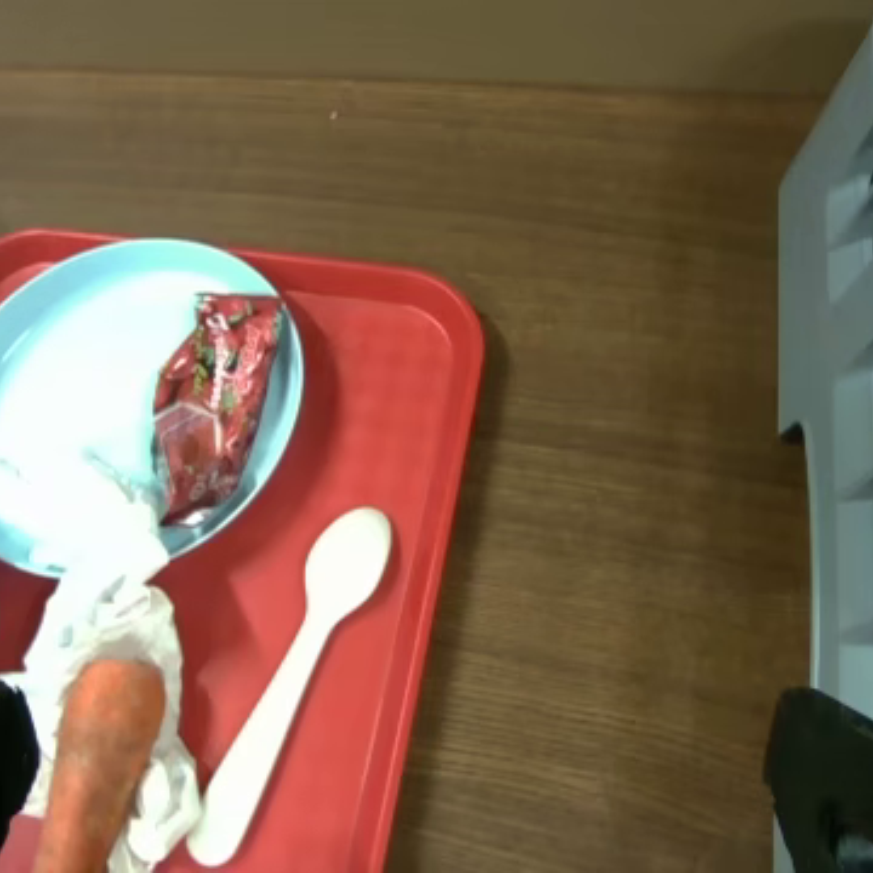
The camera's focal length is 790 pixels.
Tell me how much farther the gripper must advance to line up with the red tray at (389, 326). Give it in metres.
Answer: 0.32 m
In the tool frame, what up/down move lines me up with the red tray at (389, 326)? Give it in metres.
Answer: down: 0.05 m
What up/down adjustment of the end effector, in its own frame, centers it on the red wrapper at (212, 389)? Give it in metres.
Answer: down: 0.07 m
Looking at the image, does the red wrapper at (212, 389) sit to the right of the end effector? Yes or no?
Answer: no
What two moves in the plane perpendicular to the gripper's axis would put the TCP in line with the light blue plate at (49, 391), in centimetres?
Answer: left: 18 cm, down: 8 cm
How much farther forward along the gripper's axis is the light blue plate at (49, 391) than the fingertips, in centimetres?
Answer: 31 cm
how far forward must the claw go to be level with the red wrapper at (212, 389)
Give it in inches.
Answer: 11 in
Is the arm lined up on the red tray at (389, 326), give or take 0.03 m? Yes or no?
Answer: no
